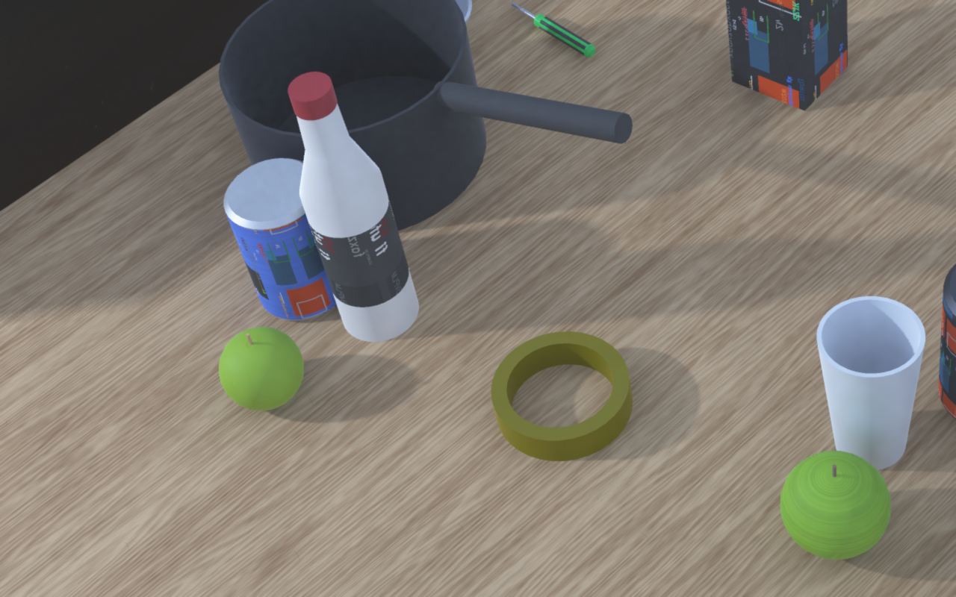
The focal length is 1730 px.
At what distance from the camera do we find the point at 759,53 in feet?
4.55

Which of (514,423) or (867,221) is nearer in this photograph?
(514,423)

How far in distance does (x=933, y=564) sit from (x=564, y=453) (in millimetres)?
257

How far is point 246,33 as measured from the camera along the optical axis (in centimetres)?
141.3

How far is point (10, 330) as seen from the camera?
1.38 metres

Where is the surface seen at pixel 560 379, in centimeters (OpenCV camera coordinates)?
(6.0, 5.9, 125.5)

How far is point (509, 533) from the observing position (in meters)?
1.17

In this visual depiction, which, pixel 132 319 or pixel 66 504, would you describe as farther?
pixel 132 319

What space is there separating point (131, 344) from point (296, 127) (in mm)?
254

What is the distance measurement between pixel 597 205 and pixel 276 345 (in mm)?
287

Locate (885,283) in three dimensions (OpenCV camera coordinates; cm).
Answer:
(29.8, -1.1, 126.5)

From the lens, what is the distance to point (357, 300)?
1275mm

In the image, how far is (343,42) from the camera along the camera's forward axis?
58.27 inches

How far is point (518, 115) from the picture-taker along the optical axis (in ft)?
4.16

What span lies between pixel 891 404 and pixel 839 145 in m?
0.33

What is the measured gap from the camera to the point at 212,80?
1551 millimetres

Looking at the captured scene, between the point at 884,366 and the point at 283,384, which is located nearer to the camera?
the point at 884,366
